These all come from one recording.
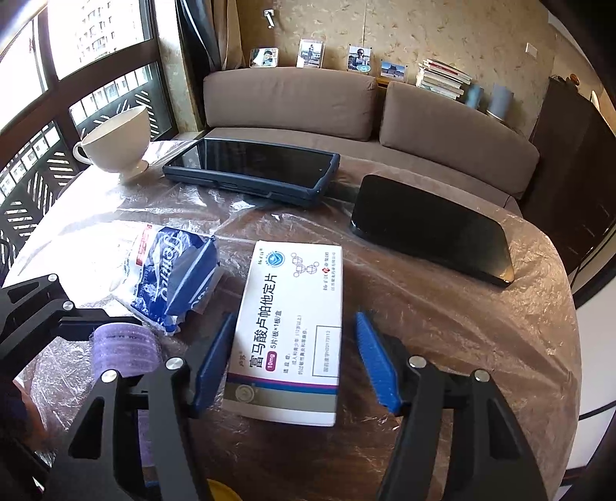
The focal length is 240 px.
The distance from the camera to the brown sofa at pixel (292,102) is 38.2 inches.
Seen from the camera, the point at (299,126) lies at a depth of 41.8 inches.
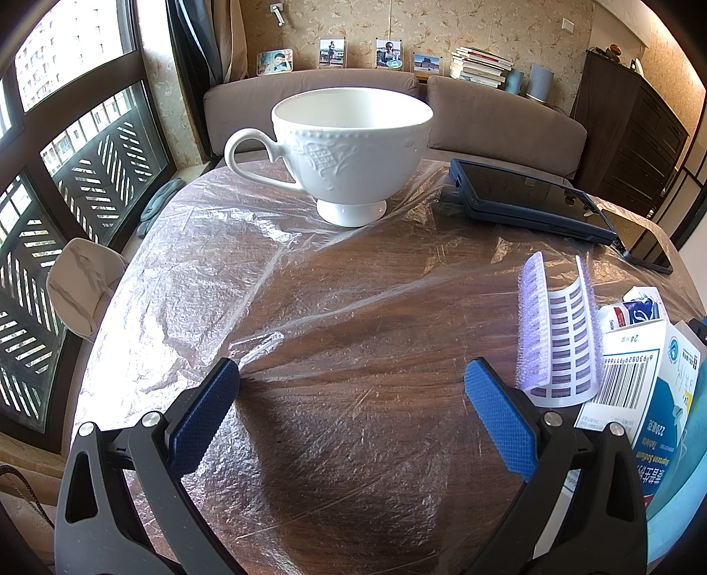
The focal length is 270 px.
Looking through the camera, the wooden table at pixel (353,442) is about 3.7 inches away.
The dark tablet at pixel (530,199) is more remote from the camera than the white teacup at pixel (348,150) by 2.4 inches.
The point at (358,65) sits 37.3 inches from the camera.
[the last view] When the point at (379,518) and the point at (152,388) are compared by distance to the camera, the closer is the point at (379,518).
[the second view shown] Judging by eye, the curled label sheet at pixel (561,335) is 4.4 inches from the camera.
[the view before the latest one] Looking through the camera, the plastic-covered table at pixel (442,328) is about 4.6 inches away.
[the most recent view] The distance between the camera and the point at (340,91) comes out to 5.4 inches.
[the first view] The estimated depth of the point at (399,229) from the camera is 6.0 inches.
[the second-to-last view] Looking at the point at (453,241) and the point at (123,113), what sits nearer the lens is the point at (453,241).
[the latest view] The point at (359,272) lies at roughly 5.5 inches from the camera.
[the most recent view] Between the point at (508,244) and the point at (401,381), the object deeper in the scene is the point at (508,244).
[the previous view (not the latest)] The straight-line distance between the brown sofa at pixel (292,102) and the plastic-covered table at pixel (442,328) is 46.5 inches.
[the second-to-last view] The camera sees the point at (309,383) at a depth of 3.6 inches.
